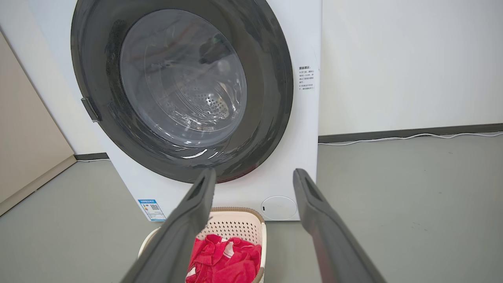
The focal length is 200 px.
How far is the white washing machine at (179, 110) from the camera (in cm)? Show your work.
Real size ≈ 57.9 cm
Edges: (87, 110), (318, 110)
Size in pixels = 318 - 87 = 231 px
Distance from the camera = focal length × real size / size in pixels = 200 × 57.9 / 231 = 50.1 cm
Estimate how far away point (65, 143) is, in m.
1.29
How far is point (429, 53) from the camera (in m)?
0.85
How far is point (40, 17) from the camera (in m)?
0.41
